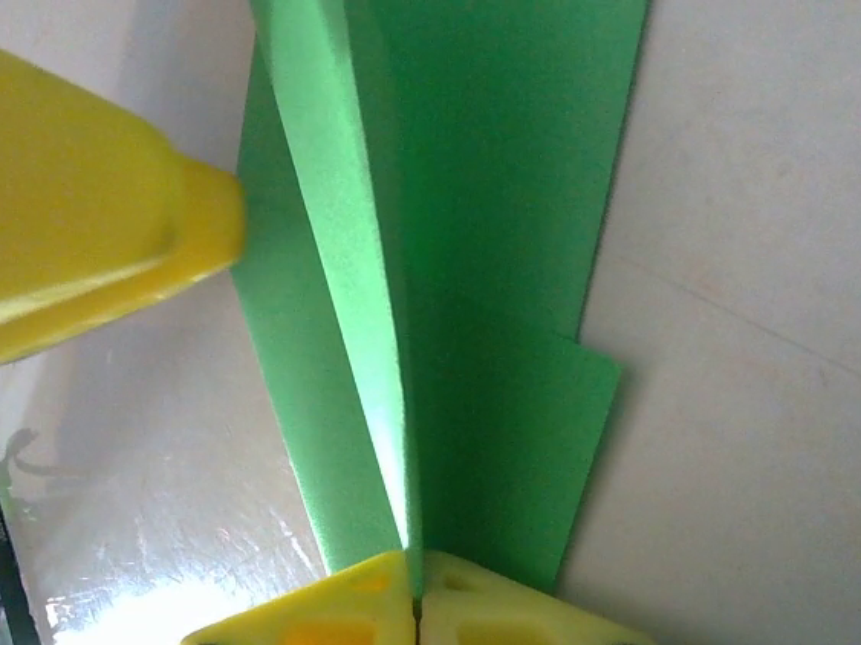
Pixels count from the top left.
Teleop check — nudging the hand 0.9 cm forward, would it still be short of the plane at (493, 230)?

Yes.

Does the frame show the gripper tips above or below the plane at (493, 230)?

Below.

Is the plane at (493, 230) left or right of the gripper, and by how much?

0.4 in right.

